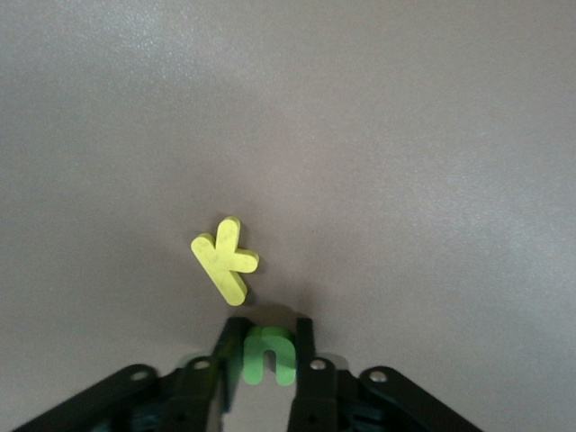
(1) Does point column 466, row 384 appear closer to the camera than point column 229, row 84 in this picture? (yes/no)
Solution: No
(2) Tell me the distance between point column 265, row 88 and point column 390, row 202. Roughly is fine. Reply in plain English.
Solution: roughly 7 centimetres
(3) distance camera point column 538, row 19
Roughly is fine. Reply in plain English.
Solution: Depth: 13 centimetres.
